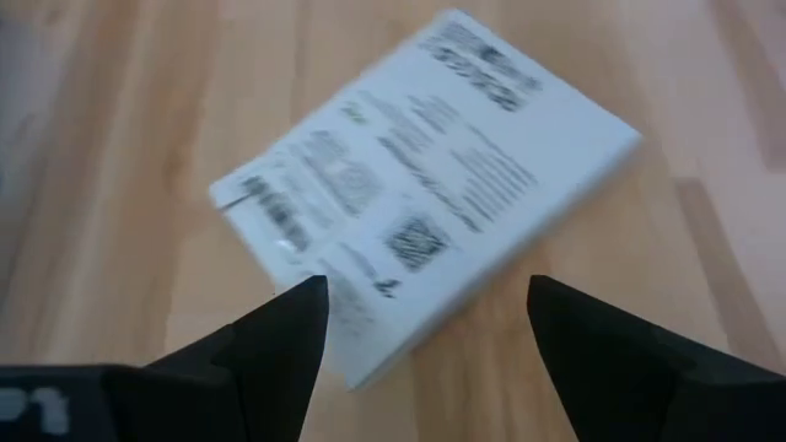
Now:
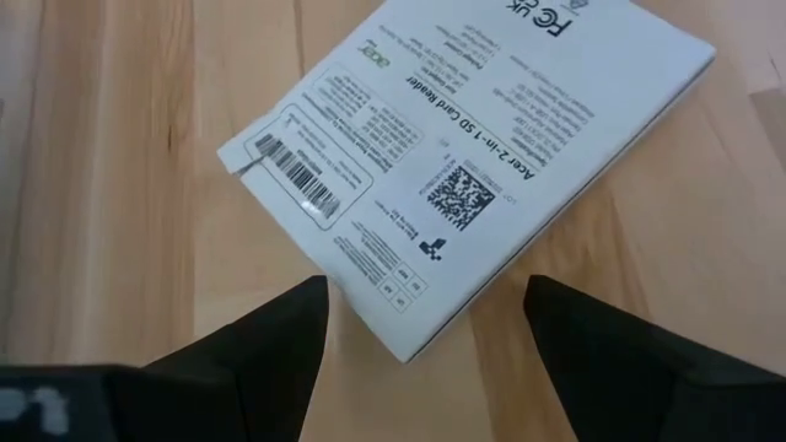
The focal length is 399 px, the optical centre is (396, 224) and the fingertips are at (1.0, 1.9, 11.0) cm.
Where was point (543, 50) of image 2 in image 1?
[498, 123]
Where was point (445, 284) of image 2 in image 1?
[396, 320]
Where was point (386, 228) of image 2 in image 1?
[348, 267]
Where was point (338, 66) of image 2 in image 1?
[322, 122]
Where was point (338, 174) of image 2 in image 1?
[312, 217]
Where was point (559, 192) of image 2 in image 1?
[501, 245]
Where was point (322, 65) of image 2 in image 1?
[309, 120]
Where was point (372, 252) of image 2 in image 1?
[334, 286]
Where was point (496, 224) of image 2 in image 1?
[444, 270]
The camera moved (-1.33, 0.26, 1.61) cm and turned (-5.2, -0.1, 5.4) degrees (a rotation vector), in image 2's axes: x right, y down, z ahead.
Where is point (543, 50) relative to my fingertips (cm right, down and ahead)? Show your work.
Match in image 1: (498, 123)
Lens distortion: small
With the camera's turn undone = (498, 123) rotated by (5.2, 0.1, -5.4) degrees = (490, 74)
Parallax in x = 490 - 543 = -53 px
Pixels from centre = 490 - 396 = 94 px
Depth = (focal length * move right - pixels from centre * move ahead) / parallax = (399 * (-1.33) - 94 * 1.61) / (-53) = (-530.67 - 151.34) / (-53) = -682.01 / (-53) = 12.9 cm
Right of the camera = (x - centre x) * depth / focal length = (543 - 396) * 12.9 / 399 = 4.8 cm
Down from the camera = (y - centre y) * depth / focal length = (50 - 224) * 12.9 / 399 = -5.6 cm
Offset = (right, down, depth) - fingertips = (4.8, -5.6, 12.9) - (1.0, 1.9, 11.0) = (3.8, -7.5, 1.9) cm
Is that point where the fingertips would close? no
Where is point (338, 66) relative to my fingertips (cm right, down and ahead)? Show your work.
Match in image 1: (322, 122)
Lens distortion: small
With the camera's turn undone = (322, 122) rotated by (5.2, 0.1, -5.4) degrees = (309, 90)
Parallax in x = 309 - 338 = -29 px
Pixels from centre = 309 - 396 = -87 px
Depth = (focal length * move right - pixels from centre * move ahead) / parallax = (399 * (-1.33) - (-87) * 1.61) / (-29) = (-530.67 - (-140.07)) / (-29) = -390.6 / (-29) = 13.5 cm
Right of the camera = (x - centre x) * depth / focal length = (338 - 396) * 13.5 / 399 = -2.0 cm
Down from the camera = (y - centre y) * depth / focal length = (66 - 224) * 13.5 / 399 = -5.3 cm
Offset = (right, down, depth) - fingertips = (-2.0, -5.3, 13.5) - (1.0, 1.9, 11.0) = (-3.0, -7.2, 2.5) cm
Is that point where the fingertips would close? no
